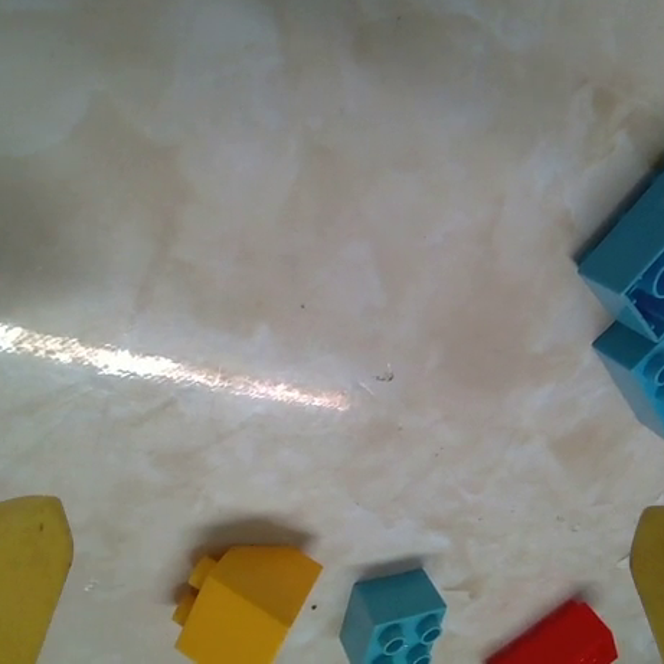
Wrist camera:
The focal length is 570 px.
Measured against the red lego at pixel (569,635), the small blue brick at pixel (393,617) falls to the left in the image.
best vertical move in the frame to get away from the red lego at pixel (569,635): up
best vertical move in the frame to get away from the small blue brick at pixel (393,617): up
